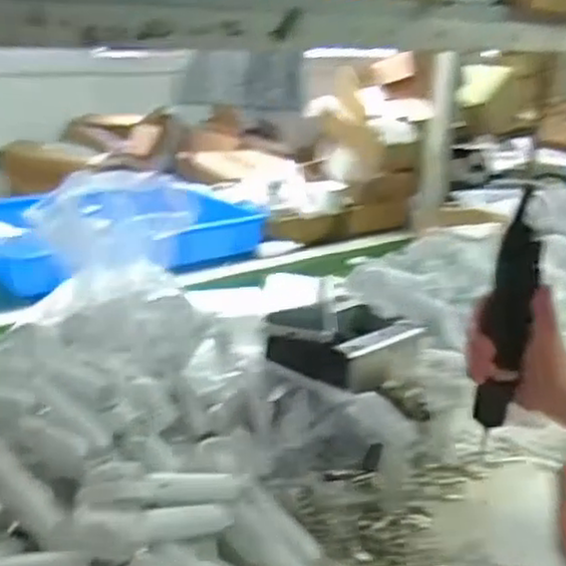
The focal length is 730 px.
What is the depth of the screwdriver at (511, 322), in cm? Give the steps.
Edges: (531, 184), (485, 430)
True size parallel to the image plane ≈ 23.6 cm
Size in the image = √((531 − 485)² + (430 − 184)²) = 250 px
Distance = focal length × true size ÷ size in the image = 730 × 23.6 ÷ 250 = 68.9 cm
